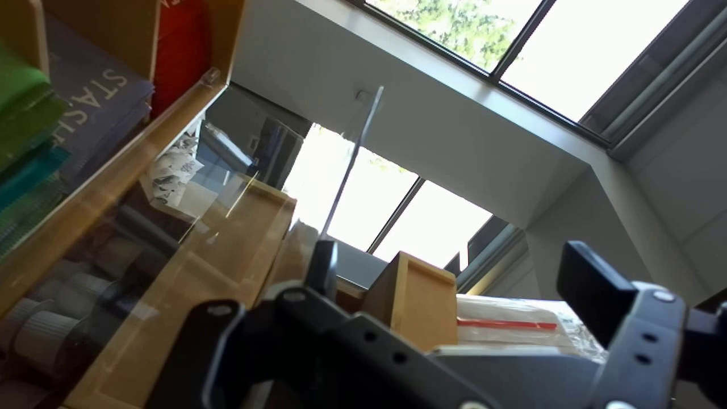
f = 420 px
Say the depth of the surface at <494, 196>.
1. 10.24 m 2. 4.97 m 3. 2.41 m
Answer:
3. 2.41 m
Check if the surface at <170, 52> is closer to camera than the surface at <458, 222>.
1. No 2. Yes
Answer:
2. Yes
What distance separates the surface at <386, 27> from the camera?
1. 2.25 m 2. 9.22 m 3. 4.55 m
Answer:
1. 2.25 m
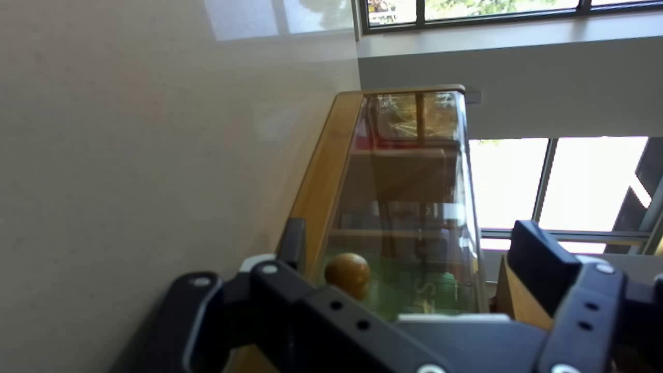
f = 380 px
Say the depth of the surface at <571, 298>.
1. 0.09 m 2. 0.16 m
Answer:
1. 0.09 m
Check if the surface at <128, 170> is closer to camera than the surface at <647, 85>.
1. No 2. Yes
Answer:
2. Yes
What distance separates the surface at <501, 74> from the camera?
1. 1.26 m 2. 1.99 m
Answer:
2. 1.99 m
